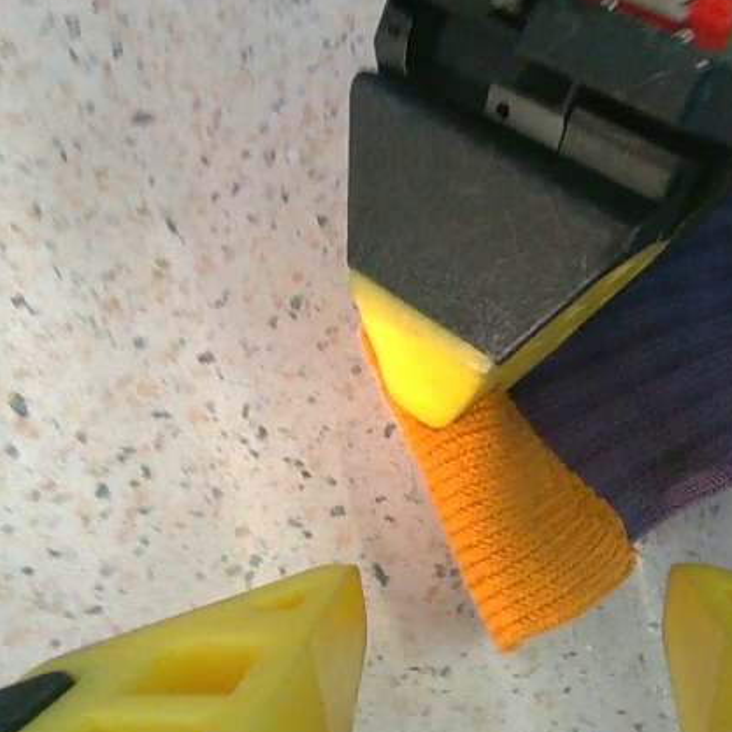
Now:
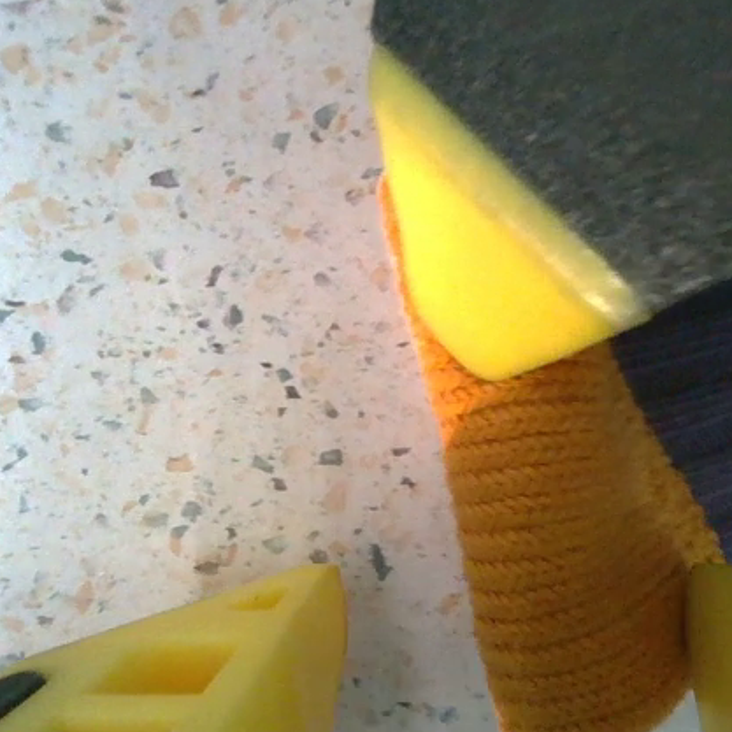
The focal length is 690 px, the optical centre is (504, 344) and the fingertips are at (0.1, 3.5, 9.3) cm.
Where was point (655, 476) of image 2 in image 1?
[554, 471]
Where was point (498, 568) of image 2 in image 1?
[467, 531]
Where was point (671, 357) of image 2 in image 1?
[554, 403]
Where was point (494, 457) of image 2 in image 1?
[452, 468]
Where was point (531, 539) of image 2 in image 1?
[482, 509]
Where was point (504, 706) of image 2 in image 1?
[491, 619]
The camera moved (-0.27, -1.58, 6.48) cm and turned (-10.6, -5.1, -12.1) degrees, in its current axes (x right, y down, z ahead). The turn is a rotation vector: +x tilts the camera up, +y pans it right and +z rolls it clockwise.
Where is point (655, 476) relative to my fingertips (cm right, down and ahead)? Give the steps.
Match in image 1: (554, 471)
Lens distortion: small
Without the rotation = (554, 471) rotated by (10.6, 5.1, 12.1) degrees = (600, 357)
Disparity in y = 357 − 476 = -119 px
Pixels from centre = 357 − 344 = 13 px
Depth = (focal length × move down − pixels from centre × move ahead) / disparity = (690 × (-1.58) − 13 × 6.48) / (-119) = (-1090.2 − 84.24) / (-119) = -1174.44 / (-119) = 9.9 cm
Right of the camera = (x − centre x) × depth / focal length = (655 − 504) × 9.9 / 690 = 2.2 cm
Down from the camera = (y − centre y) × depth / focal length = (476 − 344) × 9.9 / 690 = 1.9 cm
Offset = (right, down, depth) − fingertips = (2.2, 1.9, 9.9) − (0.1, 3.5, 9.3) = (2.1, -1.6, 0.6) cm
Would the fingertips close on that exact spot? maybe
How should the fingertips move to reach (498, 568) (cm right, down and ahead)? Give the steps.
Match in image 1: (467, 531)
Lens distortion: small
Without the rotation = (467, 531) rotated by (10.6, 5.1, 12.1) degrees = (504, 395)
Disparity in y = 395 − 568 = -173 px
Pixels from centre = 395 − 344 = 51 px
Depth = (focal length × move down − pixels from centre × move ahead) / disparity = (690 × (-1.58) − 51 × 6.48) / (-173) = (-1090.2 − 330.48) / (-173) = -1420.68 / (-173) = 8.2 cm
Right of the camera = (x − centre x) × depth / focal length = (498 − 504) × 8.2 / 690 = -0.1 cm
Down from the camera = (y − centre y) × depth / focal length = (568 − 344) × 8.2 / 690 = 2.7 cm
Offset = (right, down, depth) − fingertips = (-0.1, 2.7, 8.2) − (0.1, 3.5, 9.3) = (-0.2, -0.8, -1.1) cm
Would the fingertips close on that exact spot? maybe
